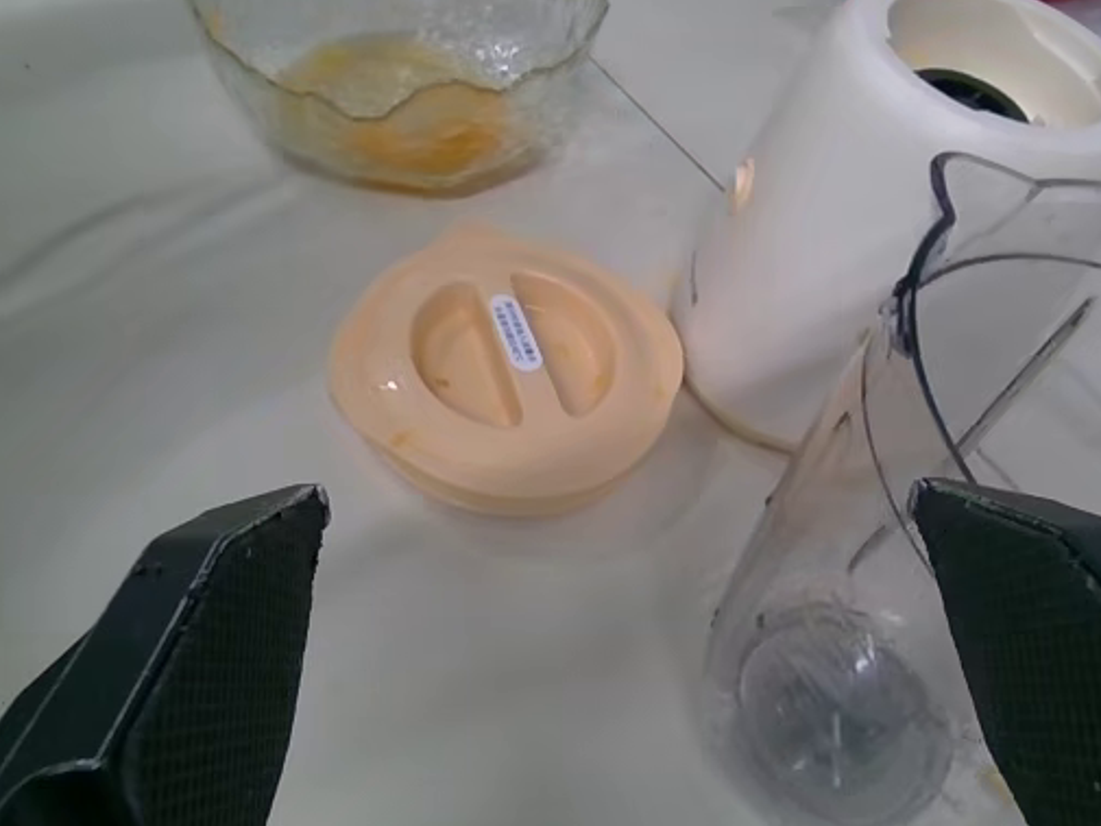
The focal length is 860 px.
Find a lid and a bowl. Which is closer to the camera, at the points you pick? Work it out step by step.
Lid: pixel (509, 384), depth ≈ 32.3 cm
Bowl: pixel (393, 35), depth ≈ 44.9 cm
Compare the depths: 32.3 < 44.9
Closer to the camera: lid
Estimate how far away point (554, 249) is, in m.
0.363
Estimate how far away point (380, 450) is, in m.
0.315
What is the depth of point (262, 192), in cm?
38.7
